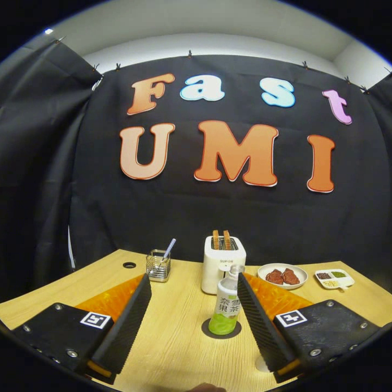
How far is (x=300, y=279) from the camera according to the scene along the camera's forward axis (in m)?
0.472

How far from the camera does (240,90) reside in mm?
736

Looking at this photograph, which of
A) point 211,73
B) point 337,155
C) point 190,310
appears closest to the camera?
point 190,310

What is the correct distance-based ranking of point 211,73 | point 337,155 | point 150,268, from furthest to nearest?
point 211,73 > point 337,155 > point 150,268

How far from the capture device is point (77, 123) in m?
0.820

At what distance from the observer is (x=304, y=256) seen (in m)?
0.664

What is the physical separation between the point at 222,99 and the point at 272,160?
1.374ft

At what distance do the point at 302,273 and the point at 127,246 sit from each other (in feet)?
2.605

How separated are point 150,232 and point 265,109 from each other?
0.864 m

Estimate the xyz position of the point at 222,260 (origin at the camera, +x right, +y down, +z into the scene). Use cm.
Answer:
(6.7, 18.9, 42.2)

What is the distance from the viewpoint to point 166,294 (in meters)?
0.403

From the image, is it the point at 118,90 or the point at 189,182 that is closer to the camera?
the point at 189,182

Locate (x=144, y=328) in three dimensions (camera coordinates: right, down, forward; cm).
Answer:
(-10.5, 30.5, 25.0)

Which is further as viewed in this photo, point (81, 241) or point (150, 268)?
point (81, 241)

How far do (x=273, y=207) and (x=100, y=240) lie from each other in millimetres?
871

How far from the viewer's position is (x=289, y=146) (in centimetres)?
68.5

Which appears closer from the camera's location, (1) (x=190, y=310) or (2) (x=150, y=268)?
(1) (x=190, y=310)

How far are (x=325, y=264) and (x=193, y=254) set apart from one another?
0.605 meters

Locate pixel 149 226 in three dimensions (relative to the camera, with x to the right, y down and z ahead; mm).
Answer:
(-213, 160, 787)

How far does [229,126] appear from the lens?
0.728 m

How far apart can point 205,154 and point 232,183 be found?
18.2cm

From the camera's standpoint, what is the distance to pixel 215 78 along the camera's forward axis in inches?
30.14

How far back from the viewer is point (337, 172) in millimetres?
647
